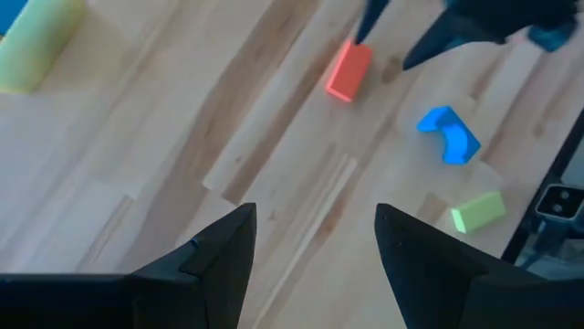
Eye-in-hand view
<question>Pixel (456, 289) and pixel (295, 189): which one is nearer to the camera?</question>
<answer>pixel (456, 289)</answer>
<question>Compute the depth of pixel (96, 102) in camera coordinates. Use inches.</question>
<answer>about 10.9 inches</answer>
<question>Determine whether pixel (25, 159) is positioned at a distance of less than 19 inches from the camera. (yes/no)</question>
<answer>yes</answer>
<question>Depth to pixel (28, 100), please. Use inches.</question>
<answer>about 10.5 inches</answer>
<question>What depth would a depth sensor at the camera report for pixel (140, 265)? Use inches.</question>
<answer>about 11.3 inches</answer>
<question>Estimate how far pixel (96, 102) lies from pixel (146, 87) in the physical scene. Use inches.</question>
<answer>about 1.9 inches</answer>
<question>What's the straight distance from pixel (140, 265) over to pixel (456, 289)? Use inches.</question>
<answer>about 11.8 inches</answer>
